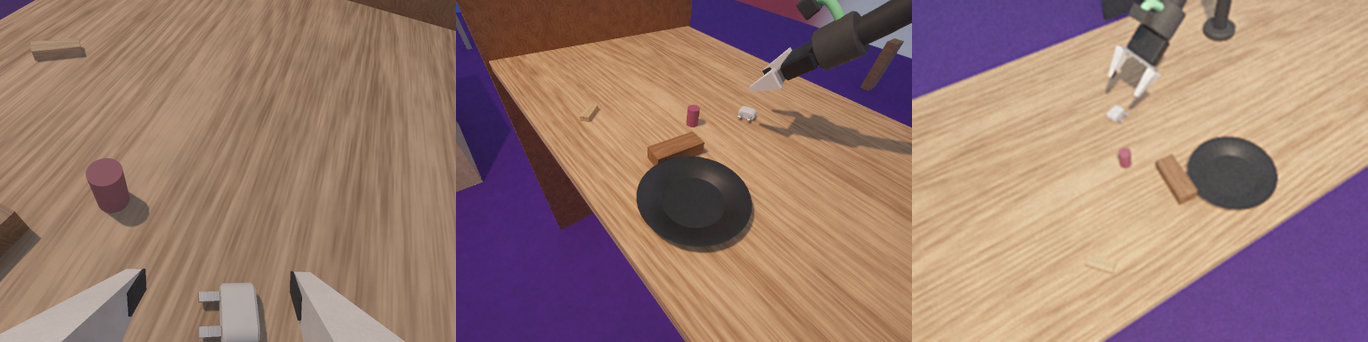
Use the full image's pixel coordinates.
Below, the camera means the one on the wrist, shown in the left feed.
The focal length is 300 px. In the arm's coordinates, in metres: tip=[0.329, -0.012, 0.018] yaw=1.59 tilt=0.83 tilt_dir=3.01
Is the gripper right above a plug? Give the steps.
Plug: at (232, 313)
Going straight down, the gripper lands at: (203, 325)
Offset right in the picture ~ 0.018 m
Offset up in the picture ~ 0.004 m
Picture right, in the arm's axes = (cos(yaw), sin(yaw)) = (cos(1.59), sin(1.59)) = (-0.019, 1.000)
Picture up, in the arm's axes = (-sin(yaw), cos(yaw)) = (-1.000, -0.019)
Move = offset right * picture right + offset up * picture up = 0.018 * (-0.019, 1.000) + 0.004 * (-1.000, -0.019) = (-0.004, 0.018) m
New position = tip + move = (0.329, -0.012) + (-0.004, 0.018) = (0.325, 0.006) m
Distance to move = sqrt((-0.004)**2 + 0.018**2) = 0.018 m
Lined up (within 0.02 m)? 0.018 < 0.02, so yes
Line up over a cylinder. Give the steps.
Cylinder: at (109, 185)
Going straight down, the gripper lands at: (203, 325)
Offset right in the picture ~ -0.078 m
Offset up in the picture ~ 0.082 m
Picture right, in the arm's axes = (cos(yaw), sin(yaw)) = (cos(1.59), sin(1.59)) = (-0.019, 1.000)
Picture up, in the arm's axes = (-sin(yaw), cos(yaw)) = (-1.000, -0.019)
Move = offset right * picture right + offset up * picture up = -0.078 * (-0.019, 1.000) + 0.082 * (-1.000, -0.019) = (-0.081, -0.080) m
New position = tip + move = (0.329, -0.012) + (-0.081, -0.080) = (0.248, -0.092) m
Distance to move = sqrt((-0.081)**2 + (-0.080)**2) = 0.114 m
Lined up to begin with (within 0.02 m)? 0.114 >= 0.02, so no
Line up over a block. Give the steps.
Block: at (55, 48)
Going straight down, the gripper lands at: (203, 325)
Offset right in the picture ~ -0.193 m
Offset up in the picture ~ 0.279 m
Picture right, in the arm's axes = (cos(yaw), sin(yaw)) = (cos(1.59), sin(1.59)) = (-0.019, 1.000)
Picture up, in the arm's axes = (-sin(yaw), cos(yaw)) = (-1.000, -0.019)
Move = offset right * picture right + offset up * picture up = -0.193 * (-0.019, 1.000) + 0.279 * (-1.000, -0.019) = (-0.275, -0.198) m
New position = tip + move = (0.329, -0.012) + (-0.275, -0.198) = (0.054, -0.210) m
Distance to move = sqrt((-0.275)**2 + (-0.198)**2) = 0.339 m
Lined up to begin with (within 0.02 m)? 0.339 >= 0.02, so no
